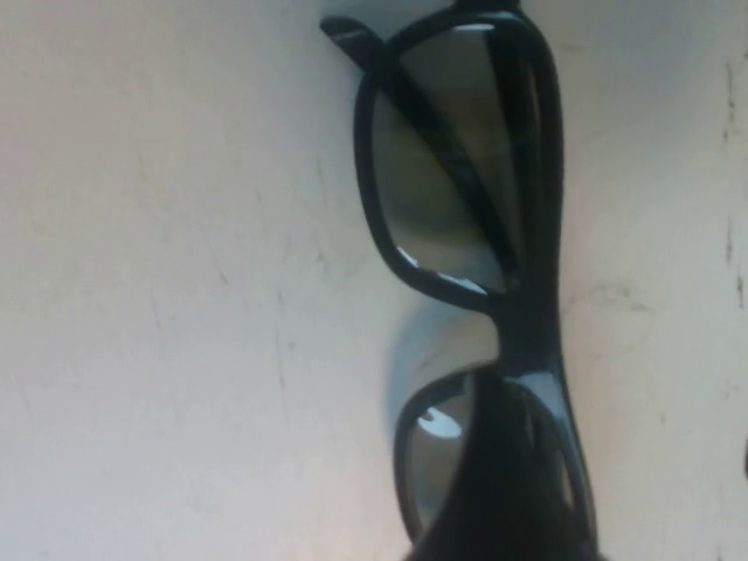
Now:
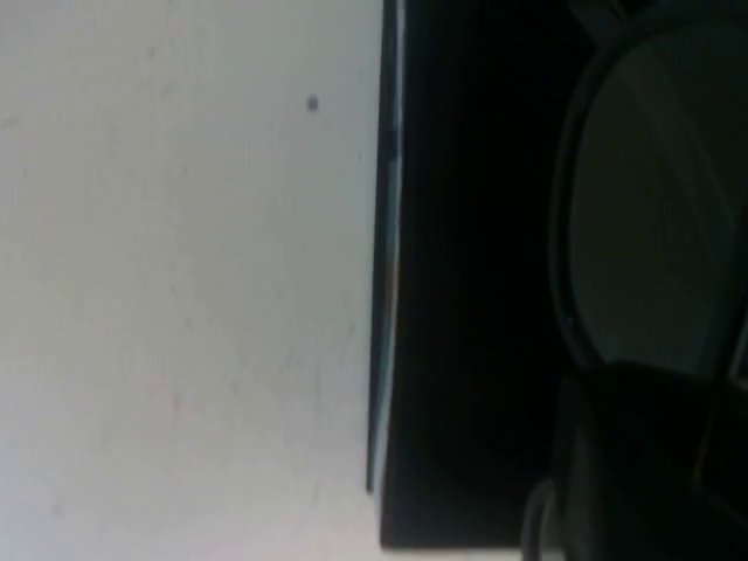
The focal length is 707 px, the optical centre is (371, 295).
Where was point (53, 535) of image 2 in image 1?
out of view
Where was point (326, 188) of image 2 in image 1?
out of view
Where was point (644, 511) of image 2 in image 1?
on the gripper
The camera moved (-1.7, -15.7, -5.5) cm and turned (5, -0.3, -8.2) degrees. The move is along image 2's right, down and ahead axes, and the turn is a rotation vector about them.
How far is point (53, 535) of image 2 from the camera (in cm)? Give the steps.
In image 1: out of view, so can't triangulate
Estimated depth ≈ 22.2 cm
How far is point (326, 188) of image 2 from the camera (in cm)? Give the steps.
In image 1: out of view, so can't triangulate
Estimated depth ≈ 20.7 cm
